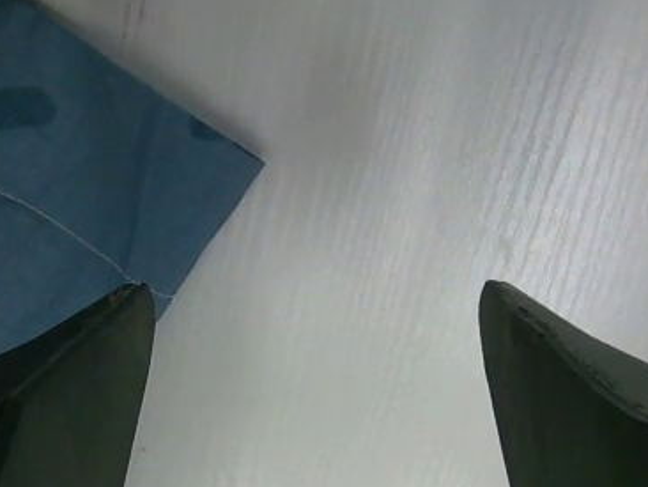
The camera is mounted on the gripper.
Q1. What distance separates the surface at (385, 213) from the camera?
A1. ~7.8 in

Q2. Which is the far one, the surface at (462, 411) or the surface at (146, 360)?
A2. the surface at (462, 411)

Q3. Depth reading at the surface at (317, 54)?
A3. ~7.1 in

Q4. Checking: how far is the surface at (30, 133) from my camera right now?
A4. ~7.2 in

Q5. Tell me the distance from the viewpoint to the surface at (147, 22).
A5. ~7.0 in

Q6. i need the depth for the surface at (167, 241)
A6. ~7.8 in

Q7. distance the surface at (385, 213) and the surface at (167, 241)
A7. ~2.5 in

